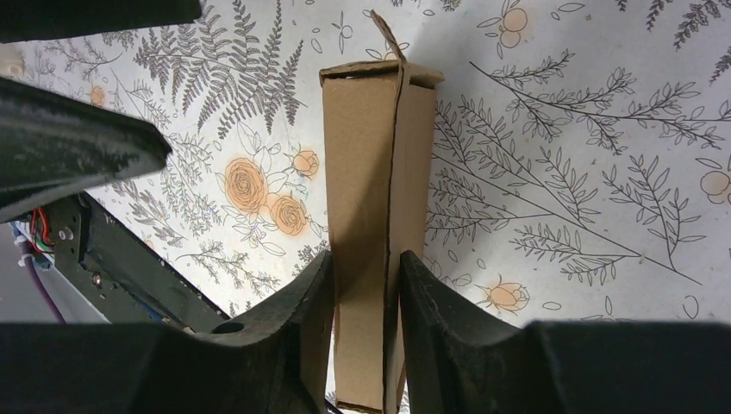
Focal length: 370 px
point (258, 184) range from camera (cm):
26
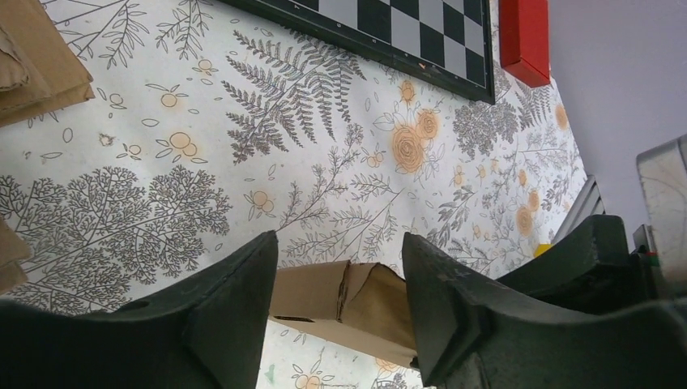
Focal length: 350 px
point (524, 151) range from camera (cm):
46
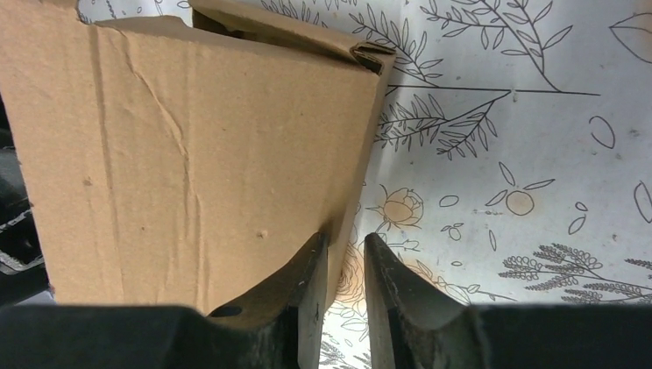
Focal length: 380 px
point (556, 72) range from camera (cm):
11
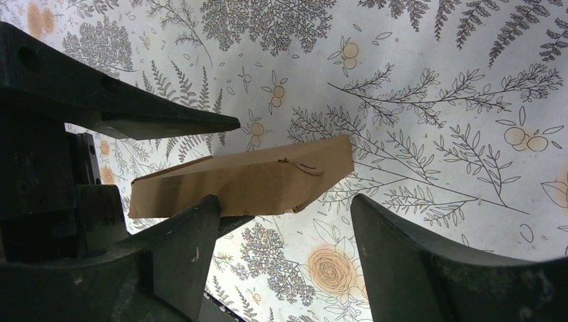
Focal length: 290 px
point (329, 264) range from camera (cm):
23
